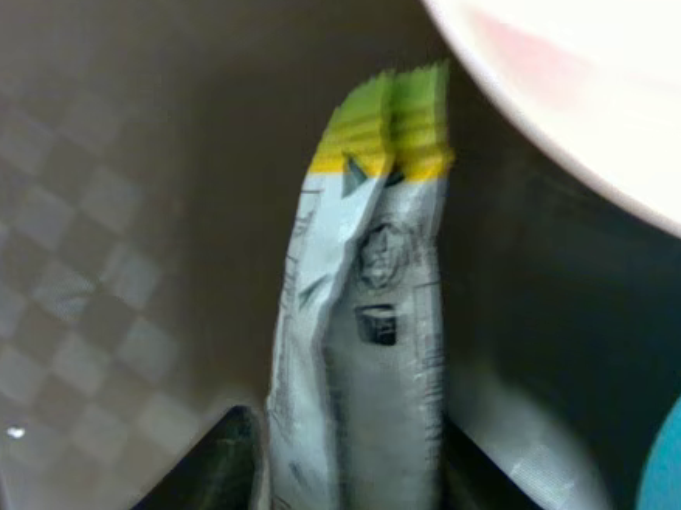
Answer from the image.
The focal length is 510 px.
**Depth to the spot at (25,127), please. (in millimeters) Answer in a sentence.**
In this image, the depth of the spot at (25,127) is roughly 114 mm.

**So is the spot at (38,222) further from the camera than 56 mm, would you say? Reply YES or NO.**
YES

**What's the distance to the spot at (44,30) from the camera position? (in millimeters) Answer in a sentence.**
The picture puts the spot at (44,30) at a depth of 112 mm.

